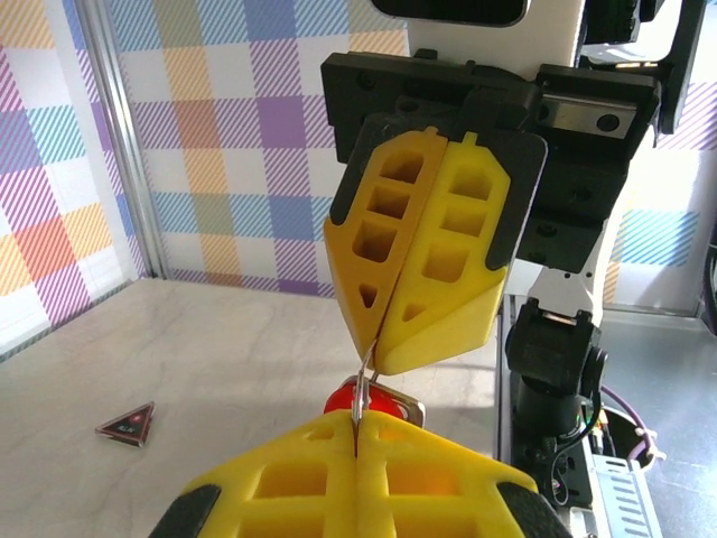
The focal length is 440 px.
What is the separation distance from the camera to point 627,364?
579 mm

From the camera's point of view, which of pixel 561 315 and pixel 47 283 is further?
pixel 47 283

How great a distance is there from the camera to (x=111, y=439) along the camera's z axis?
1.649ft

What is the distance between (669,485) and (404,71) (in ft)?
1.570

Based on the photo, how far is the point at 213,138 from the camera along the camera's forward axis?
0.828 meters

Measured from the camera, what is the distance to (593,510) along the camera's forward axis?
0.396 meters

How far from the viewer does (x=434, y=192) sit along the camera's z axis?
117 mm

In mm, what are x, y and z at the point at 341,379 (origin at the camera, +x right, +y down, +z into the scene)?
(-15, 144, 584)

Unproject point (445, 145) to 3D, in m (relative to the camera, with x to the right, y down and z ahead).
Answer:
(0.025, -0.034, 0.120)

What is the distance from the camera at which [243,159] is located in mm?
828

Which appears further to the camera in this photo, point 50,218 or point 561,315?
point 50,218

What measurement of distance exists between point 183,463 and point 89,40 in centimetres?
75.7

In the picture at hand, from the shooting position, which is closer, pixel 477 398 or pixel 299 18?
pixel 477 398

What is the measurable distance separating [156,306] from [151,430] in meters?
0.332

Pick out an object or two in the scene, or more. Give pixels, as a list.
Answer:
- red tag [342,399]

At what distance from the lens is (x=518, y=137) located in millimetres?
117

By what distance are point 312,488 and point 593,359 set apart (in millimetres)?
403

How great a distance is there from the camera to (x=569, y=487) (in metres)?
0.409
